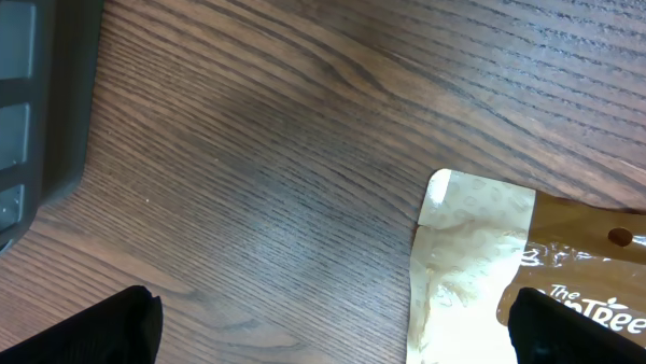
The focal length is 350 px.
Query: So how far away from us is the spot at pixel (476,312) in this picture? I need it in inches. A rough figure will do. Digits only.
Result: 7
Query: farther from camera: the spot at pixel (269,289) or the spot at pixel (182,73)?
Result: spot at pixel (269,289)
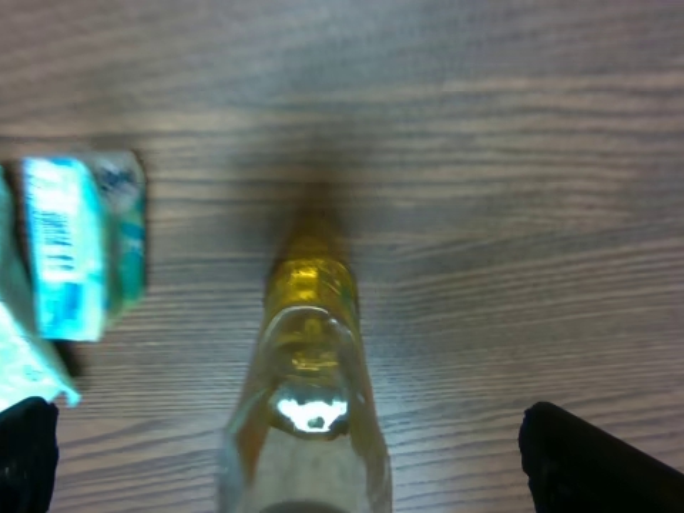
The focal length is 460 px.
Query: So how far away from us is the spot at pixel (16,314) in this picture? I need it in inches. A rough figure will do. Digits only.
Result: 8
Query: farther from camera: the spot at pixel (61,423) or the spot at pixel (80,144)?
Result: spot at pixel (61,423)
